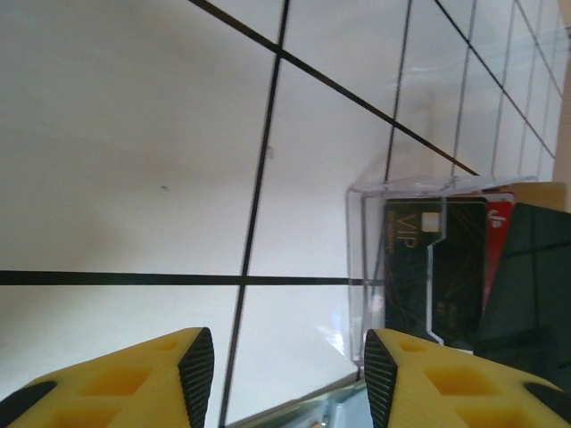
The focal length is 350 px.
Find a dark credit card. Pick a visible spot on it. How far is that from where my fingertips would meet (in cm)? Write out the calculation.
Where the fingertips would meet: pixel (289, 344), depth ≈ 9.4 cm
Dark credit card: pixel (434, 249), depth ≈ 19.8 cm
Forward = object depth − fingertip depth = 19.8 − 9.4 = 10.4 cm
Right of the fingertips ≈ 8.4 cm
Down from the fingertips ≈ -1.5 cm
Straight-line distance = √(forward² + right² + down²) = √(10.4² + 8.4² + (-1.5)²) = 13.5 cm
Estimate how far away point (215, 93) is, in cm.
13.3
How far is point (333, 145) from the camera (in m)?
0.182
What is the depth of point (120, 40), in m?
0.108
